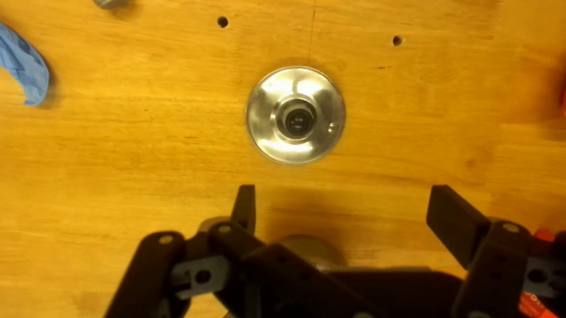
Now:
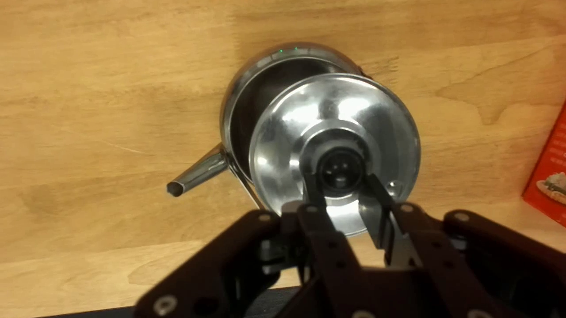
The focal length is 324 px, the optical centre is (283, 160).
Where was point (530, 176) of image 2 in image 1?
out of view
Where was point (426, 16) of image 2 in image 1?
[404, 229]
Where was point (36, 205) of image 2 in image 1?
[80, 303]
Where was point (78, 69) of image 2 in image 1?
[144, 220]
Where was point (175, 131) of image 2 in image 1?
hidden
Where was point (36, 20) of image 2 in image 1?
[122, 186]
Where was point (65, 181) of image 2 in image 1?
[109, 291]
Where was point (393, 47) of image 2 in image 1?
[378, 243]
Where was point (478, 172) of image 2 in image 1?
out of view
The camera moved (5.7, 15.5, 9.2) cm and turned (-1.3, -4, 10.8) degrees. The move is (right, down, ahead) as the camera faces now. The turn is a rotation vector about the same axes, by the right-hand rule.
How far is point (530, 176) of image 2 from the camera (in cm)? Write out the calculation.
In image 1: out of view, so can't triangulate
Depth by eye: about 31.1 cm
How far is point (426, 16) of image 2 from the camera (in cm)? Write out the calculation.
In image 1: (404, 229)
Lens distortion: small
With the camera's turn undone = (404, 229) rotated by (1.3, 4, -10.8) degrees = (440, 197)
Parallax in y = 197 - 16 = 181 px
Pixels from centre = 197 - 160 = 37 px
Depth = (focal length * move down - pixels from centre * move ahead) / parallax = (324 * 15.5 - 37 * 9.2) / 181 = (5022 - 340.4) / 181 = 4681.6 / 181 = 25.9 cm
